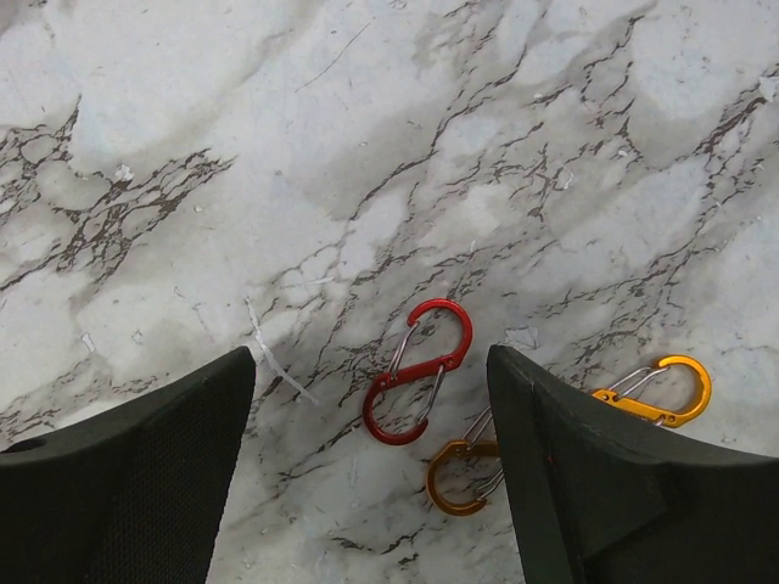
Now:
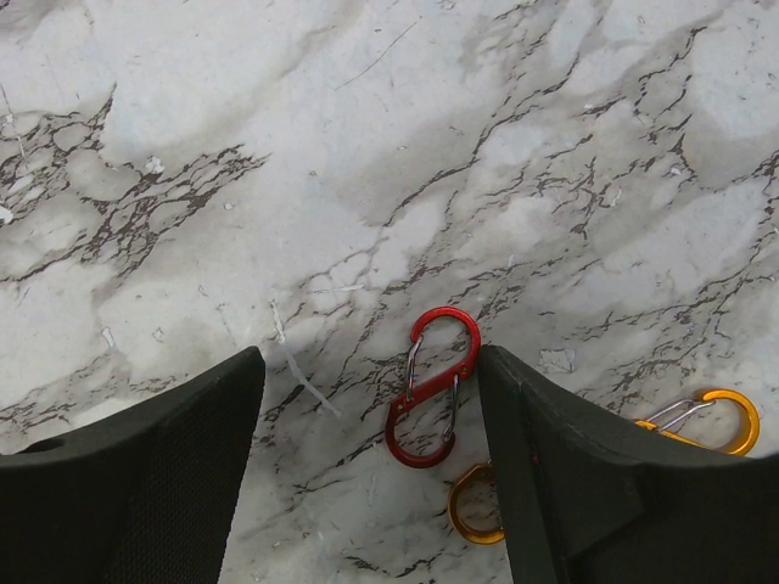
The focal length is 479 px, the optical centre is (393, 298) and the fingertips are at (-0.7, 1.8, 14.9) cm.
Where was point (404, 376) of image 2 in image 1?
[379, 363]
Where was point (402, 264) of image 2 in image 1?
[369, 255]
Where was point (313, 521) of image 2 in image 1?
[298, 506]
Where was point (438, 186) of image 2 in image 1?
[400, 179]
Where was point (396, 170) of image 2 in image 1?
[358, 166]
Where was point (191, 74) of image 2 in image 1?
[155, 83]
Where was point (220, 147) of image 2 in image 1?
[188, 152]
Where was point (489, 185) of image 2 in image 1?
[449, 175]
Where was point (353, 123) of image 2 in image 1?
[315, 122]
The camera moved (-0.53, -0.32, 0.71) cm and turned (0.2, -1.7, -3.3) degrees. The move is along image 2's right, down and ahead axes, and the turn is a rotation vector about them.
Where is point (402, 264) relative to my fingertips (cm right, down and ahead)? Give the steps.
Same point in image 1: (369, 255)
Lens distortion: small
With the camera's turn undone = (369, 255) rotated by (-0.2, 1.7, 3.3) degrees = (386, 256)
Parallax in x = 386 - 402 = -16 px
Pixels from centre = 386 - 393 = -7 px
Depth = (focal length * move right - pixels from centre * move ahead) / parallax = (479 * (-0.53) - (-7) * 0.71) / (-16) = (-253.87 - (-4.97)) / (-16) = -248.9 / (-16) = 15.6 cm
Right of the camera = (x - centre x) * depth / focal length = (402 - 393) * 15.6 / 479 = 0.3 cm
Down from the camera = (y - centre y) * depth / focal length = (264 - 298) * 15.6 / 479 = -1.1 cm
From the fingertips = (right, down, depth) - fingertips = (0.3, -1.1, 15.6) - (-0.7, 1.8, 14.9) = (1.0, -2.9, 0.7) cm
If I closed now, would that point be between the fingertips? no
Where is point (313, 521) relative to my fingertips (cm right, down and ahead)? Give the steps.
Same point in image 1: (298, 506)
Lens distortion: small
With the camera's turn undone = (298, 506) rotated by (-0.2, 1.7, 3.3) degrees = (301, 501)
Parallax in y = 501 - 521 = -20 px
Pixels from centre = 501 - 298 = 203 px
Depth = (focal length * move down - pixels from centre * move ahead) / parallax = (479 * (-0.32) - 203 * 0.71) / (-20) = (-153.28 - 144.13) / (-20) = -297.41 / (-20) = 14.9 cm
Right of the camera = (x - centre x) * depth / focal length = (313 - 393) * 14.9 / 479 = -2.5 cm
Down from the camera = (y - centre y) * depth / focal length = (521 - 298) * 14.9 / 479 = 6.9 cm
From the fingertips = (right, down, depth) - fingertips = (-2.5, 6.9, 14.9) - (-0.7, 1.8, 14.9) = (-1.8, 5.1, 0.0) cm
If I closed now, would that point be between the fingertips? no
